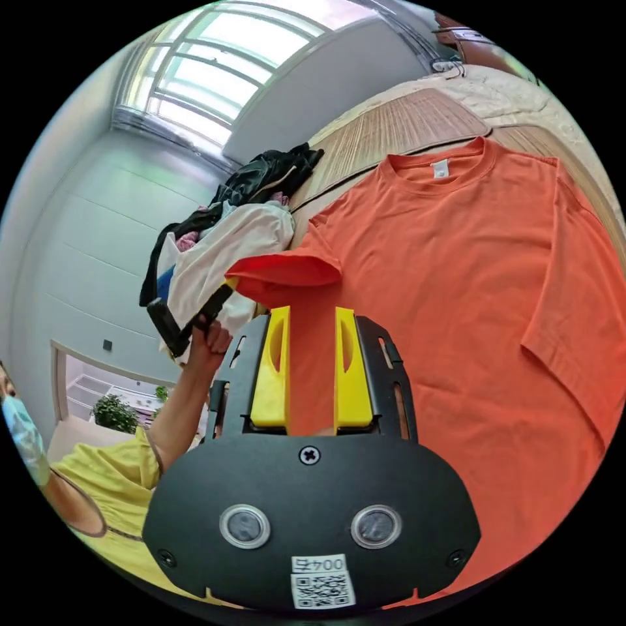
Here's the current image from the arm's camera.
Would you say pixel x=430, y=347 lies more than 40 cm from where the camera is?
No.
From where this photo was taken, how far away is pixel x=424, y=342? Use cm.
It's 19.0 cm away.
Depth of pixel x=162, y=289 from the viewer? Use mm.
Roughly 541 mm from the viewpoint.
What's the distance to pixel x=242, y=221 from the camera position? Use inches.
Somewhere near 19.8 in.
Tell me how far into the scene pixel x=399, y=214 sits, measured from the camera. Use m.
Around 0.265 m.
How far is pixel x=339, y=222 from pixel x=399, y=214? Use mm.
145 mm or so.
